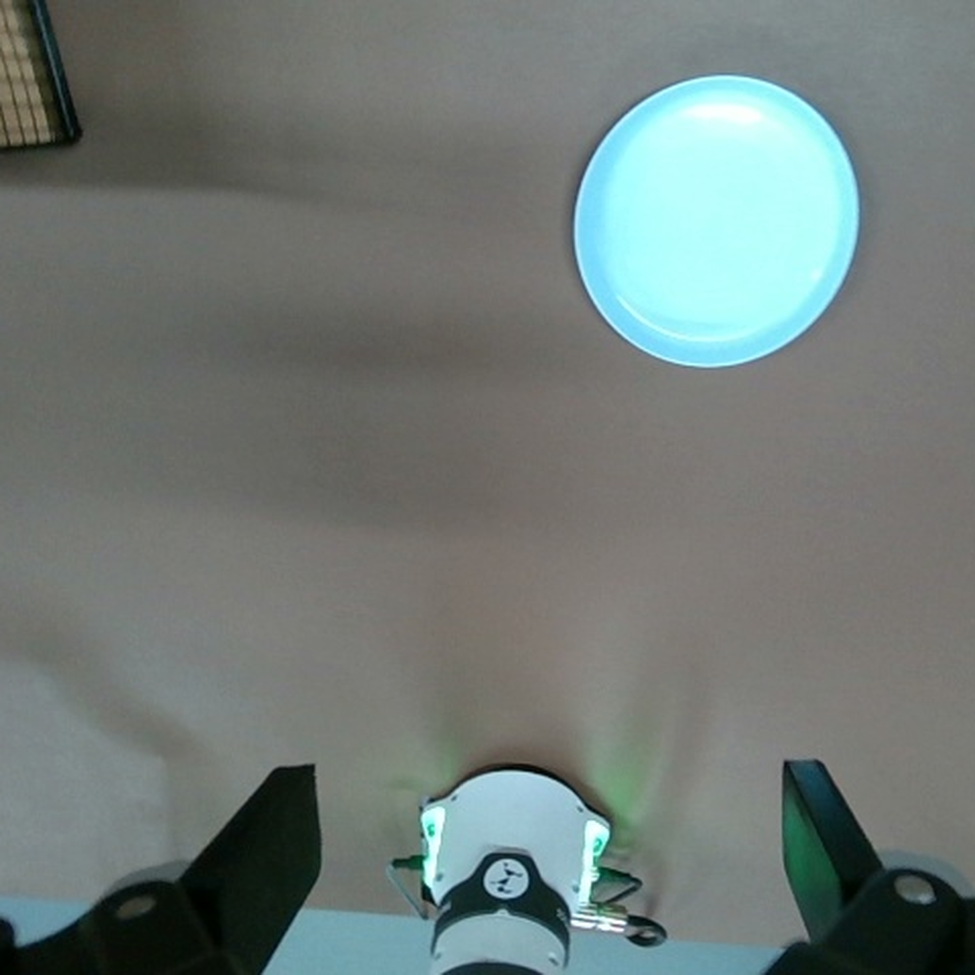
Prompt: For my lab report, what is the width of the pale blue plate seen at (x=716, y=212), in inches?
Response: 7.3 inches

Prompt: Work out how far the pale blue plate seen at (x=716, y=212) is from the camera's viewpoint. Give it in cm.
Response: 52.2 centimetres

